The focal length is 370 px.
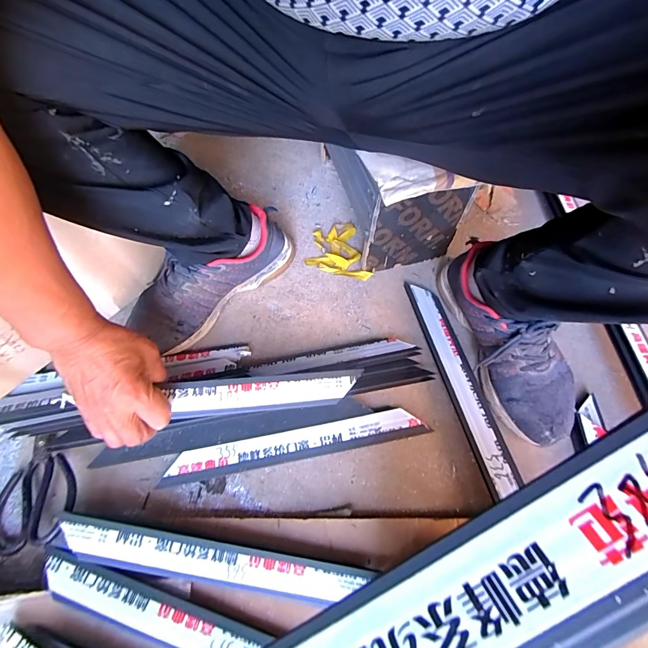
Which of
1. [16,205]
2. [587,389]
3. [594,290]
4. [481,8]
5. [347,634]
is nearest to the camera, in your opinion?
[347,634]

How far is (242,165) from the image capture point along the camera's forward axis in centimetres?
71.8

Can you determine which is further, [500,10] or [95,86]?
[95,86]

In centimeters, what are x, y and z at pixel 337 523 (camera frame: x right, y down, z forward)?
(1.5, 23.0, 43.3)

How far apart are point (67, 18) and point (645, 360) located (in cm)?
66.8

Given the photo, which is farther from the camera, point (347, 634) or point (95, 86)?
point (95, 86)

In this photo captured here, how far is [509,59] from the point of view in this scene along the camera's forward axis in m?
0.24

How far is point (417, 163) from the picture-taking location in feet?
1.42

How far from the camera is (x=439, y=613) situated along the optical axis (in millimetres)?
112

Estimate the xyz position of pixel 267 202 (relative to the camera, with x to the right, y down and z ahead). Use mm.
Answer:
(-101, -219, 674)

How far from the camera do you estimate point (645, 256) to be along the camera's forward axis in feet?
0.91

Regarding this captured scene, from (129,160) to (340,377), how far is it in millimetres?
325

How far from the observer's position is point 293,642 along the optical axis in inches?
4.90

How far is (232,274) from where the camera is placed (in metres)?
0.52

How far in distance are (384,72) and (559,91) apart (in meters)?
0.12

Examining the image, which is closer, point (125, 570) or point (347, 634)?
point (347, 634)

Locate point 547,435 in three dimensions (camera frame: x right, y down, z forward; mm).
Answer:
(269, 134, 452)

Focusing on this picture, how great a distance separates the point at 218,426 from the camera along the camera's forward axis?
18.83 inches

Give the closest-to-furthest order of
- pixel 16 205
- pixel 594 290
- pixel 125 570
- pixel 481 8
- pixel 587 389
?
1. pixel 481 8
2. pixel 16 205
3. pixel 594 290
4. pixel 125 570
5. pixel 587 389

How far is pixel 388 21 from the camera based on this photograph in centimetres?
23.0

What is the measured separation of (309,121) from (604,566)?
1.157 feet

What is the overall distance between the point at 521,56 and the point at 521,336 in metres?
0.30

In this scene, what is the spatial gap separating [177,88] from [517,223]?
0.57 metres
